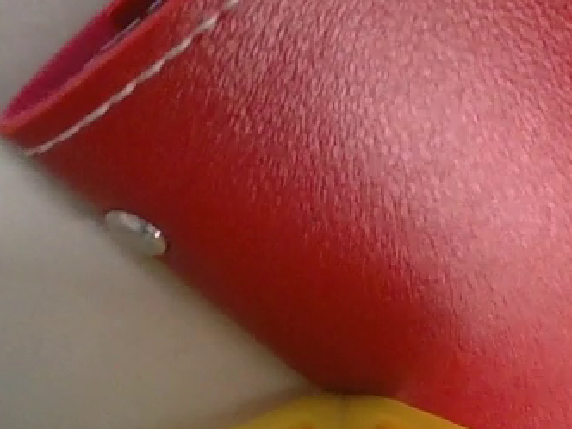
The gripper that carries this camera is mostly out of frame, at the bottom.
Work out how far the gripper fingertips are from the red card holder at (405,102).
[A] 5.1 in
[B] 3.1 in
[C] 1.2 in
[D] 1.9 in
D

